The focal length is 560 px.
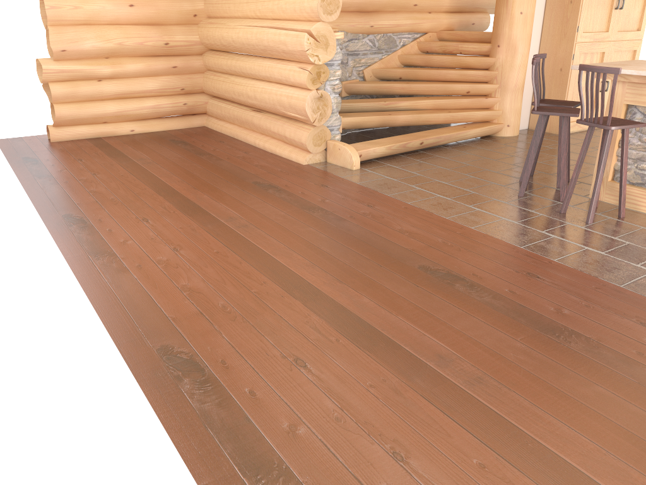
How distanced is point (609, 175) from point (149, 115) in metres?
6.46

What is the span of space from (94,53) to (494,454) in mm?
7682

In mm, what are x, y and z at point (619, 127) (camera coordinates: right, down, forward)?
(2451, -951, 4620)

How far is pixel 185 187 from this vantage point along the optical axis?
19.6ft

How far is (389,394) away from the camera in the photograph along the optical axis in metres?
2.73

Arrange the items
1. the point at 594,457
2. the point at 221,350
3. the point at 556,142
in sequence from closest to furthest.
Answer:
the point at 594,457, the point at 221,350, the point at 556,142

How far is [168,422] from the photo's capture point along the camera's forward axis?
2.54 metres

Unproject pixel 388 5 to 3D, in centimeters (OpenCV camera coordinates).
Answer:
(96, -346, 819)

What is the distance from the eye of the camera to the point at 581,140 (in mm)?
8142

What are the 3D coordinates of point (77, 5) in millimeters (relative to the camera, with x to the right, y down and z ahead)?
(-3361, -3232, 7652)

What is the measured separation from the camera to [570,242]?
4526 millimetres

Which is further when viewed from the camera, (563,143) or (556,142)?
(556,142)

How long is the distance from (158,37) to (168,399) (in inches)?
273

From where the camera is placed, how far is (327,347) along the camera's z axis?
3.11m

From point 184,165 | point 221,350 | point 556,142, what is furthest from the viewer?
point 556,142

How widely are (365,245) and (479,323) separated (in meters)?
1.35

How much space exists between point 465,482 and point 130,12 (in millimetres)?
7938

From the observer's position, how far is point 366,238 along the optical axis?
15.1 ft

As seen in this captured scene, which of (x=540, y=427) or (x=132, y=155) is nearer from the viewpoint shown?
(x=540, y=427)

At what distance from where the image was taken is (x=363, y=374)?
9.45ft

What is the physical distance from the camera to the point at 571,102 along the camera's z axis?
5.82 metres

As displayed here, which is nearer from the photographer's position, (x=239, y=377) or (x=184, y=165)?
(x=239, y=377)

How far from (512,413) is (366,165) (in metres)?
4.55
